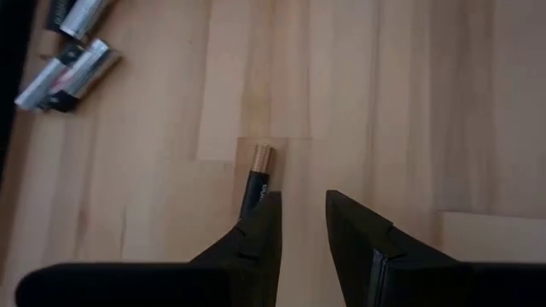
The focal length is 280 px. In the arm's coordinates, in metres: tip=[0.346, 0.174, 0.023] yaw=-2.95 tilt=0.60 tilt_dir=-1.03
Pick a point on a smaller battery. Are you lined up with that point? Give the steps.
Smaller battery: at (29, 101)
Where the gripper would land if lowered straight down: (307, 205)
Gap right in the image ≈ -0.161 m
Gap up in the image ≈ 0.061 m
Image right, in the arm's axes = (cos(yaw), sin(yaw)) = (cos(-2.95), sin(-2.95)) = (-0.982, -0.190)
Image up, in the arm's axes = (-sin(yaw), cos(yaw)) = (0.190, -0.982)
Move = gap right · image right + gap up · image up = -0.161 · (-0.982, -0.190) + 0.061 · (0.190, -0.982) = (0.170, -0.029) m
New position = tip + move = (0.346, 0.174) + (0.170, -0.029) = (0.516, 0.145) m
Length of the move = √(0.170² + (-0.029)²) = 0.172 m
Lined up (within 0.02 m)? 0.172 ≥ 0.02, so no
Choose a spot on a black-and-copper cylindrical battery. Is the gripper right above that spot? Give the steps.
Black-and-copper cylindrical battery: at (258, 175)
Where the gripper would land if lowered straight down: (307, 205)
Gap right in the image ≈ -0.022 m
Gap up in the image ≈ 0.014 m
Image right, in the arm's axes = (cos(yaw), sin(yaw)) = (cos(-2.95), sin(-2.95)) = (-0.982, -0.190)
Image up, in the arm's axes = (-sin(yaw), cos(yaw)) = (0.190, -0.982)
Move = gap right · image right + gap up · image up = -0.022 · (-0.982, -0.190) + 0.014 · (0.190, -0.982) = (0.024, -0.010) m
New position = tip + move = (0.346, 0.174) + (0.024, -0.010) = (0.370, 0.164) m
Length of the move = √(0.024² + (-0.010)²) = 0.026 m
Lined up (within 0.02 m)? 0.026 ≥ 0.02, so no
